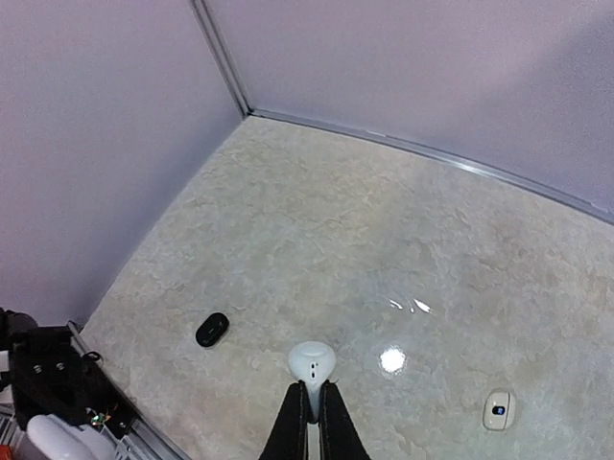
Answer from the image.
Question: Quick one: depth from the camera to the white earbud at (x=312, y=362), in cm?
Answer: 9.5 centimetres

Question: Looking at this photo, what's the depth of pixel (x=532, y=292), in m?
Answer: 0.438 metres

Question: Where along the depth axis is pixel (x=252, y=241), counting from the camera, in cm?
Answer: 61.6 centimetres

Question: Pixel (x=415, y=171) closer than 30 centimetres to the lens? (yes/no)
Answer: No

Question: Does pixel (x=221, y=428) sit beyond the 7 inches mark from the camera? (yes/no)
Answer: Yes

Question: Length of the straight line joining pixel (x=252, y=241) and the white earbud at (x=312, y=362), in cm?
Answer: 53.2 centimetres

